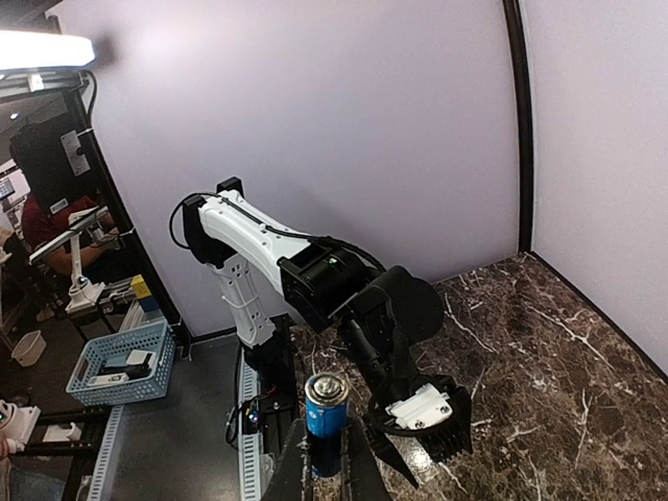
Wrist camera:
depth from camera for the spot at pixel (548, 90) 26.3 in
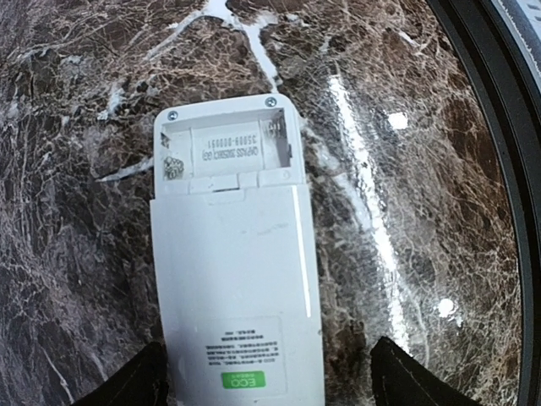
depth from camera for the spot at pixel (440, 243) 4.1 in
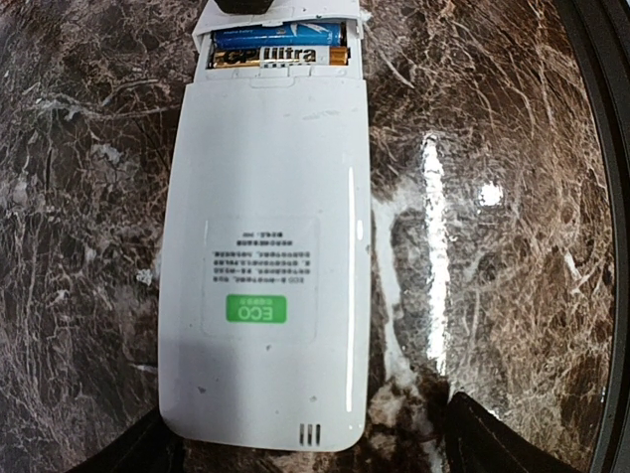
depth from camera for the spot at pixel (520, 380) 3.8 in
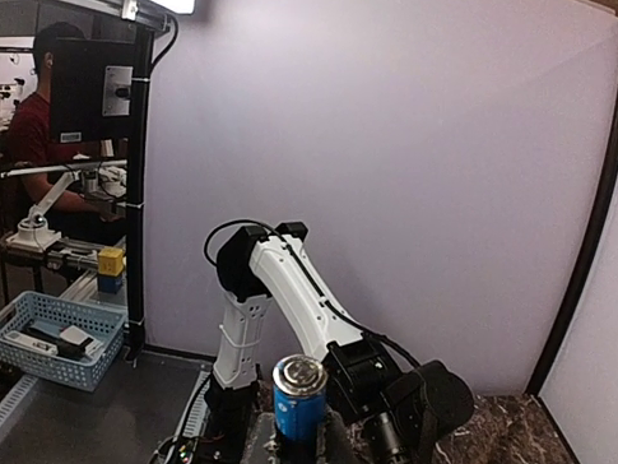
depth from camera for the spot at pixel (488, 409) 36.2 in
